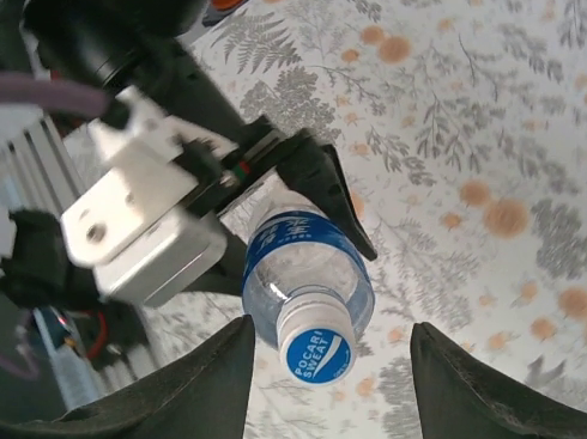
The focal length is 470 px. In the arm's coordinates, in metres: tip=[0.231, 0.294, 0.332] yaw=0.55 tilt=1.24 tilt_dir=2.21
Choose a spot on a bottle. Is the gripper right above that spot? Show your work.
Bottle: at (307, 290)
Where the gripper would land: (355, 350)
Offset right in the image ≈ -0.021 m
Offset up in the image ≈ 0.027 m
Image right, in the arm's axes = (cos(yaw), sin(yaw)) = (cos(0.55), sin(0.55)) = (0.853, 0.523)
Image up, in the arm's axes = (-sin(yaw), cos(yaw)) = (-0.523, 0.853)
Move = offset right × image right + offset up × image up = -0.021 × (0.853, 0.523) + 0.027 × (-0.523, 0.853) = (-0.032, 0.012) m
New position = tip + move = (0.231, 0.294) + (-0.032, 0.012) = (0.199, 0.306) m
Distance to move = √((-0.032)² + 0.012²) = 0.034 m
Lined up (within 0.02 m)? 0.034 ≥ 0.02, so no
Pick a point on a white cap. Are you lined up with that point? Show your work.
White cap: at (315, 330)
Where the gripper would land: (355, 350)
Offset right in the image ≈ -0.013 m
Offset up in the image ≈ 0.006 m
Image right, in the arm's axes = (cos(yaw), sin(yaw)) = (cos(0.55), sin(0.55)) = (0.853, 0.523)
Image up, in the arm's axes = (-sin(yaw), cos(yaw)) = (-0.523, 0.853)
Move = offset right × image right + offset up × image up = -0.013 × (0.853, 0.523) + 0.006 × (-0.523, 0.853) = (-0.014, -0.002) m
New position = tip + move = (0.231, 0.294) + (-0.014, -0.002) = (0.217, 0.292) m
Distance to move = √((-0.014)² + (-0.002)²) = 0.014 m
Lined up (within 0.02 m)? 0.014 < 0.02, so yes
